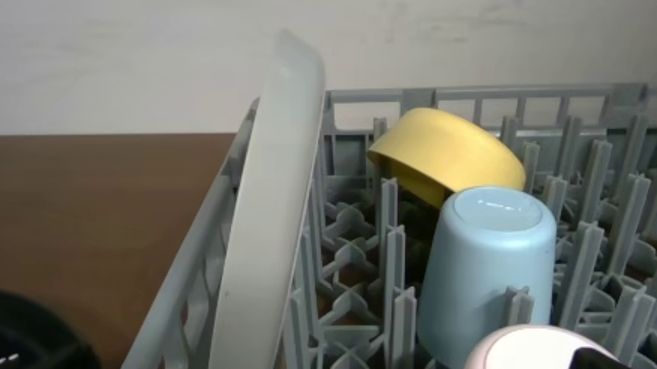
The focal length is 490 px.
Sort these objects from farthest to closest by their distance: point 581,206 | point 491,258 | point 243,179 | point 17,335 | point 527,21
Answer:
1. point 527,21
2. point 581,206
3. point 17,335
4. point 491,258
5. point 243,179

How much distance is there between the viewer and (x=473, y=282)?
0.24m

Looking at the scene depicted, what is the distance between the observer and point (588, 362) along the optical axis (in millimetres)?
86

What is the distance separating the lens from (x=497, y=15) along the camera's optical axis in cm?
55.6

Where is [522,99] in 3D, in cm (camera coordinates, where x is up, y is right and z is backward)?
(8.1, 18.6, -46.5)

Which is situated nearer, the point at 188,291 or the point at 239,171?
the point at 188,291

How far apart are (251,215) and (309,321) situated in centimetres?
16.0

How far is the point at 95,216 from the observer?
1.580ft

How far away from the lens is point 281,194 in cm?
16.6

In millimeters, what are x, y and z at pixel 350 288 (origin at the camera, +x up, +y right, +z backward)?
(-72, 15, -334)

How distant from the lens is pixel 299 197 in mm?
170

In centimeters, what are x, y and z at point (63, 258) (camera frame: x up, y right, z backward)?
(-6.5, -23.1, -42.3)

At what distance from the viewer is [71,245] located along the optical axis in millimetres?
442

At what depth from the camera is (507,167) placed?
1.053ft

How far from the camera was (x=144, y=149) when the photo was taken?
0.62 meters

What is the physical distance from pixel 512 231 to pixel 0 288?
1.291ft

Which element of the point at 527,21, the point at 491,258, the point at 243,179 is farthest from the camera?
the point at 527,21

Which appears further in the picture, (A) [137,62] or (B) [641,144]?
(A) [137,62]

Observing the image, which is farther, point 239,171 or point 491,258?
point 239,171

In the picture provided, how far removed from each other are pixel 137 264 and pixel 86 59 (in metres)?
0.34

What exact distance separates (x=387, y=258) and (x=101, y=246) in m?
0.29

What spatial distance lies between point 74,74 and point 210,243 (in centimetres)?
46.9

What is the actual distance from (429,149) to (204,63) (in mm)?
388
